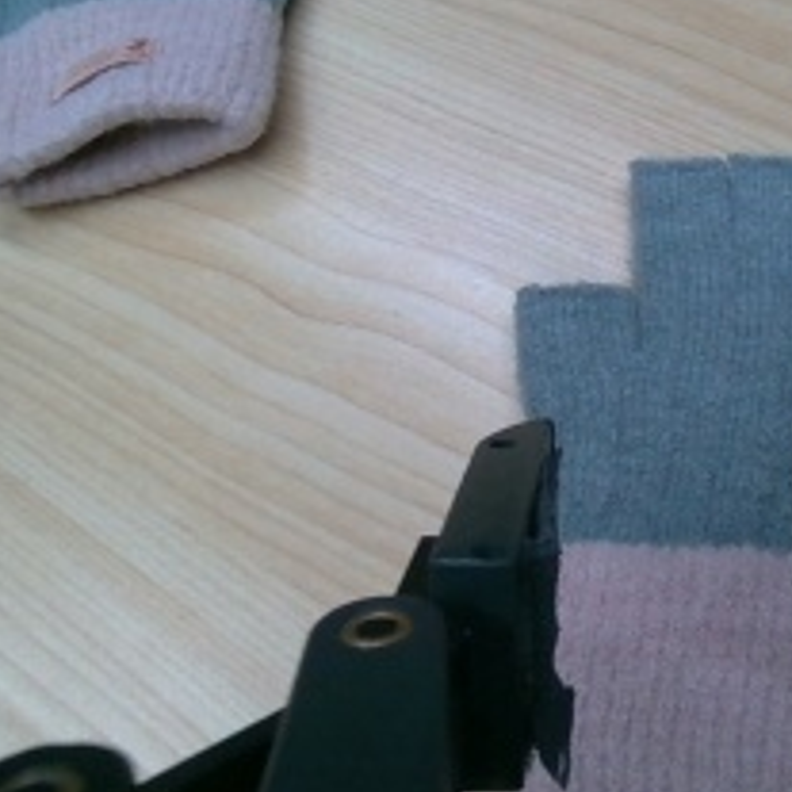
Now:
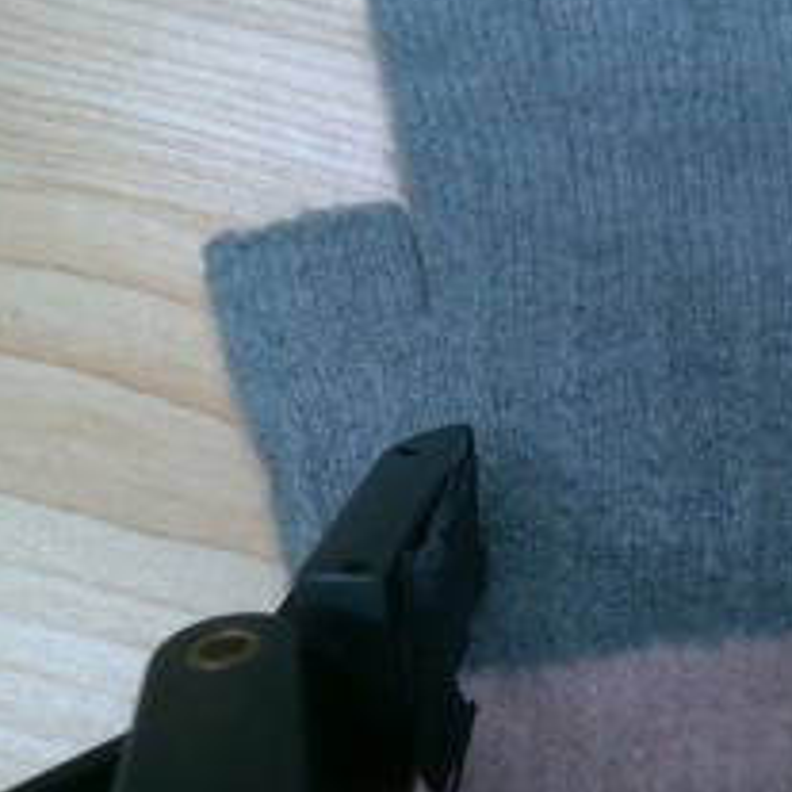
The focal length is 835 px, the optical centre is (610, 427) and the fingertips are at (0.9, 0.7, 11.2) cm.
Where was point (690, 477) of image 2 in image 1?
[783, 456]
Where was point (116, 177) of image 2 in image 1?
[464, 247]
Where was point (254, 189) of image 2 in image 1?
[542, 266]
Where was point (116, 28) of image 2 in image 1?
[479, 167]
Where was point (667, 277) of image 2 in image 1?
[784, 350]
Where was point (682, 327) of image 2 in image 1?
[790, 378]
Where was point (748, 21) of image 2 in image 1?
out of view
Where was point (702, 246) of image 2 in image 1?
out of view
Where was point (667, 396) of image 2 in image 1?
[776, 412]
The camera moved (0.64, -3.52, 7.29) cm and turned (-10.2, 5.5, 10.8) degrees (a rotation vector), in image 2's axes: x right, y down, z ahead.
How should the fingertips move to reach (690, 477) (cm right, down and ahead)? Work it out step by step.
Match in image 1: (783, 456)
Lens distortion: small
With the camera's turn undone = (783, 456) rotated by (10.2, -5.5, -10.8) degrees = (691, 282)
Parallax in y = 282 - 477 = -195 px
Pixels from centre = 282 - 427 = -145 px
Depth = (focal length × move down - pixels from centre × move ahead) / parallax = (835 × (-3.52) - (-145) × 7.29) / (-195) = (-2939.2 - (-1057.05)) / (-195) = -1882.15 / (-195) = 9.7 cm
Right of the camera = (x - centre x) × depth / focal length = (690 - 610) × 9.7 / 835 = 0.9 cm
Down from the camera = (y - centre y) × depth / focal length = (477 - 427) × 9.7 / 835 = 0.6 cm
From the fingertips = (right, down, depth) - fingertips = (0.9, 0.6, 9.7) - (0.9, 0.7, 11.2) = (0.0, -0.1, -1.5) cm
Is that point where the fingertips would close? yes
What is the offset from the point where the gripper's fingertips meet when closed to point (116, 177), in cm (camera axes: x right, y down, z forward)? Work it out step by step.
Match in image 1: (464, 247)
Lens distortion: small
With the camera's turn undone = (464, 247) rotated by (10.2, -5.5, -10.8) degrees = (321, 119)
Parallax in x = 321 - 116 = 205 px
Pixels from centre = 321 - 610 = -289 px
Depth = (focal length × move right - pixels from centre × move ahead) / parallax = (835 × 0.64 - (-289) × 7.29) / 205 = (534.4 - (-2106.81)) / 205 = 2641.21 / 205 = 12.9 cm
Right of the camera = (x - centre x) × depth / focal length = (116 - 610) × 12.9 / 835 = -7.6 cm
Down from the camera = (y - centre y) × depth / focal length = (177 - 427) × 12.9 / 835 = -3.9 cm
From the fingertips = (right, down, depth) - fingertips = (-7.6, -3.9, 12.9) - (0.9, 0.7, 11.2) = (-8.5, -4.6, 1.7) cm
Is that point where the fingertips would close? no
